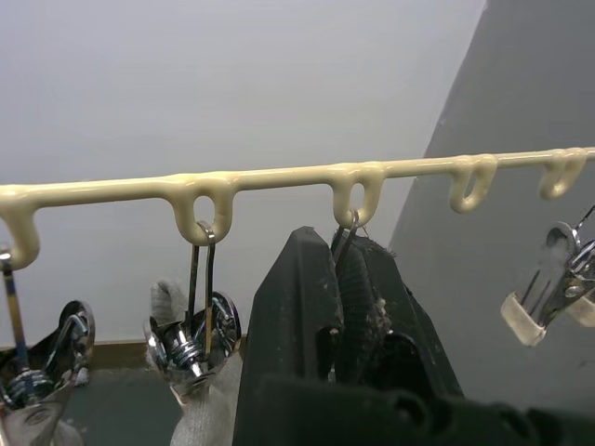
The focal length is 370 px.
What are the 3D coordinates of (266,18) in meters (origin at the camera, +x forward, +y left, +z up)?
(0.595, 0.053, 0.336)

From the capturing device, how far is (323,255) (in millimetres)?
80

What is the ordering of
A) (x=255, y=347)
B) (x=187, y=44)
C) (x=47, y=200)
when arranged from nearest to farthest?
(x=255, y=347), (x=47, y=200), (x=187, y=44)

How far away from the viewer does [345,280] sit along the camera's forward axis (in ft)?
0.267

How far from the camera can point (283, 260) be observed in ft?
0.269

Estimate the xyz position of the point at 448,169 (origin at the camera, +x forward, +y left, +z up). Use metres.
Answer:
(0.119, -0.049, 0.018)

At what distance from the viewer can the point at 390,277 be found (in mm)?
76

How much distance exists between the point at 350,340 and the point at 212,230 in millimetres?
59

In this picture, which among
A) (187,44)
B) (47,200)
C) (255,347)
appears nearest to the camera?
(255,347)

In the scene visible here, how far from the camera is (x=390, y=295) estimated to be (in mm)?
71

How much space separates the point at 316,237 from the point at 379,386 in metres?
0.035

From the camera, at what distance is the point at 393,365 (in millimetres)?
66

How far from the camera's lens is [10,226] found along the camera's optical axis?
3.66 inches

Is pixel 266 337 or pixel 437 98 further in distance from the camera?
pixel 437 98

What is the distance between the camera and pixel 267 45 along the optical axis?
2.032 ft

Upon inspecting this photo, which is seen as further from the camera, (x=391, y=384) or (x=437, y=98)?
(x=437, y=98)

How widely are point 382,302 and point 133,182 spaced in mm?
69

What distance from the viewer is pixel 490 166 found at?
0.123 m

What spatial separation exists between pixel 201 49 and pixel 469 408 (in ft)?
2.151

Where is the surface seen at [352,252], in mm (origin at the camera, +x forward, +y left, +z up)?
(84, -12, -7)

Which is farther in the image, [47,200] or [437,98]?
[437,98]

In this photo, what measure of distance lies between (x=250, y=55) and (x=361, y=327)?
63.9 centimetres
